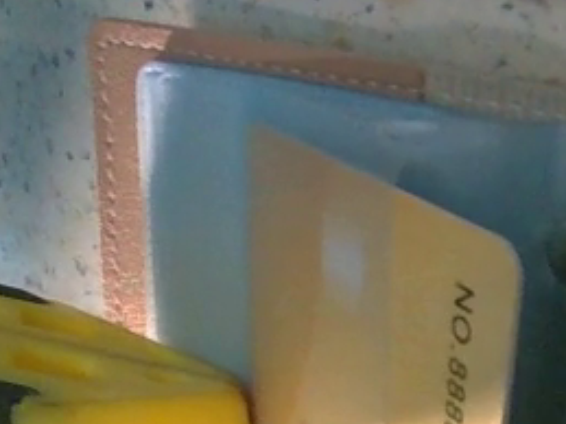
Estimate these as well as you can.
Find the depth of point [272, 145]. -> 11.0 cm
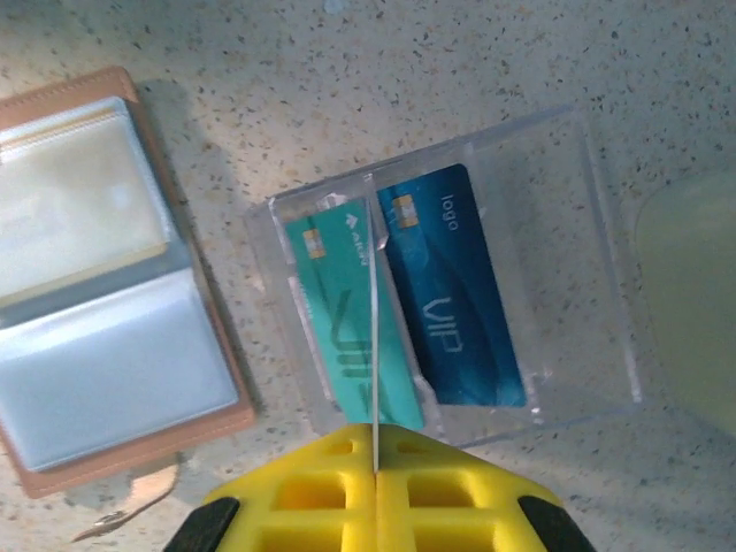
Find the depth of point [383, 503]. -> 6.1 cm
